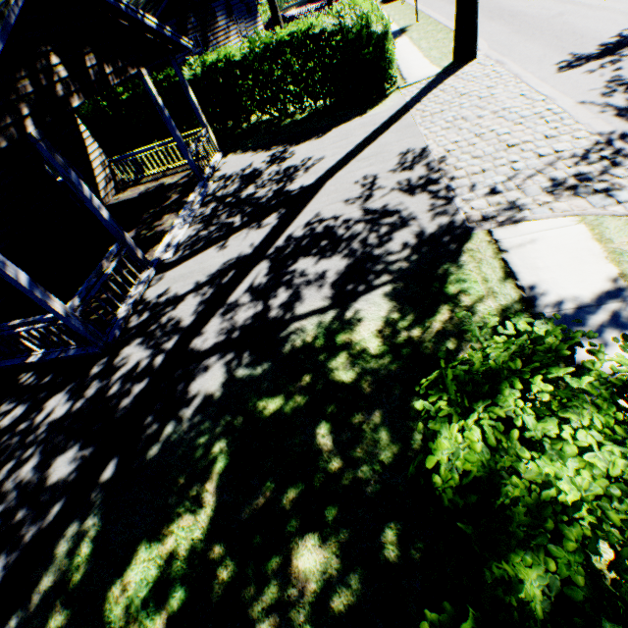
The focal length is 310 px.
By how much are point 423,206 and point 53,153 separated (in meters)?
7.69

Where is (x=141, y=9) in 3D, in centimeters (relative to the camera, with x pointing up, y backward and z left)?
(1806, -1861, 1021)

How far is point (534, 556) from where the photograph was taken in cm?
140

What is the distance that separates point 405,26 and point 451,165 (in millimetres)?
19215

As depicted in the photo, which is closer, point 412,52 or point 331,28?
point 331,28

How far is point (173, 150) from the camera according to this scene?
1650 centimetres

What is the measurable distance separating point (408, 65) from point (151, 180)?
494 inches

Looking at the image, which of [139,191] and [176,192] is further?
[139,191]

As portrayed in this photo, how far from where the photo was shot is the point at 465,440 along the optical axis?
1.72m

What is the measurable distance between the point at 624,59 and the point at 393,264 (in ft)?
32.3

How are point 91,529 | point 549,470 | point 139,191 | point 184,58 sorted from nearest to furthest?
1. point 549,470
2. point 91,529
3. point 139,191
4. point 184,58

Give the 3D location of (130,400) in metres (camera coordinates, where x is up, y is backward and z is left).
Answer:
(-1.56, -5.66, 3.30)

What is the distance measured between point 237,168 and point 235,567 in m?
12.1

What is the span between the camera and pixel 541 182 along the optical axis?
20.6 ft

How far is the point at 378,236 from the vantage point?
6734 millimetres

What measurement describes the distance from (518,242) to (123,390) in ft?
24.9

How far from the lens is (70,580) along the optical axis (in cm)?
395

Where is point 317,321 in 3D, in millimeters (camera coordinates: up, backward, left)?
(-132, -5633, -62)

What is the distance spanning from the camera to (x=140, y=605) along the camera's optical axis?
355 centimetres

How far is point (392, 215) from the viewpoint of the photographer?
711cm

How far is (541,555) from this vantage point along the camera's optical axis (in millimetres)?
1394

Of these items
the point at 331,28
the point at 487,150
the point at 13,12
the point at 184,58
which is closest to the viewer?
the point at 13,12

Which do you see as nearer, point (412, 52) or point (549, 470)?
point (549, 470)
